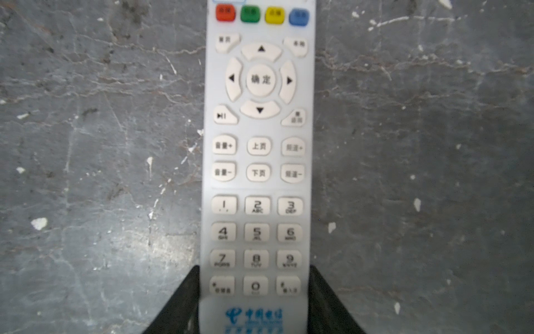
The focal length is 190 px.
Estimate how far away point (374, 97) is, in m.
0.103
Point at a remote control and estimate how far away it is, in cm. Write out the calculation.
Location: (260, 36)
Endpoints: (202, 165), (311, 168)
Span in the image = √((311 - 202)² + (168 - 165)²) = 109 px
Physical span ≈ 4.3 cm
Distance from the camera = focal length × physical span / span in the image = 190 × 4.3 / 109 = 7.5 cm
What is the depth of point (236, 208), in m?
0.073
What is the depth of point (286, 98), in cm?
7.5
